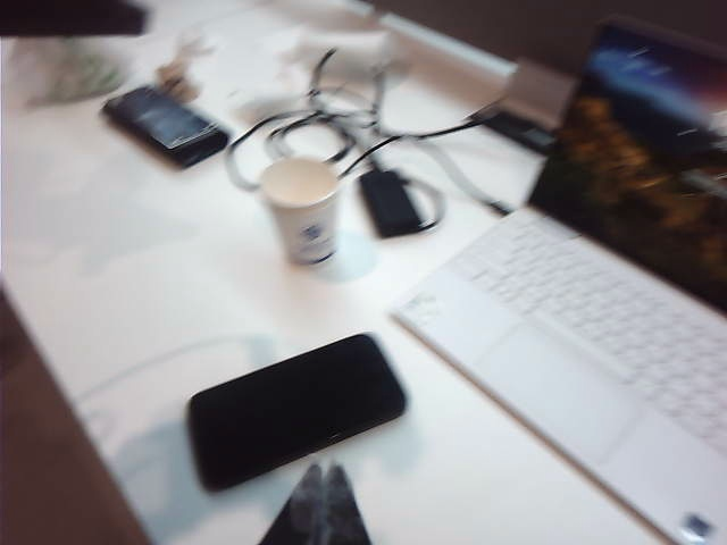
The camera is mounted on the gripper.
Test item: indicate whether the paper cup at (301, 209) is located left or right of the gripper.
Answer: left
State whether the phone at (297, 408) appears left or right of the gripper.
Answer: left
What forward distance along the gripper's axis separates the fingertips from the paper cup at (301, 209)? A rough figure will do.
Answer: 34cm
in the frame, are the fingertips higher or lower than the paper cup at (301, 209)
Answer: lower
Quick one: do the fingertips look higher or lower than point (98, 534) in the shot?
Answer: higher
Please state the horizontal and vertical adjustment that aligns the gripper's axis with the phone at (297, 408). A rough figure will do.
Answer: left by 5cm, then down by 22cm
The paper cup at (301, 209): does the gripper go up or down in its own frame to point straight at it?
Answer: down
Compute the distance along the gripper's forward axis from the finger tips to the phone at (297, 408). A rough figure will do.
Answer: 22cm
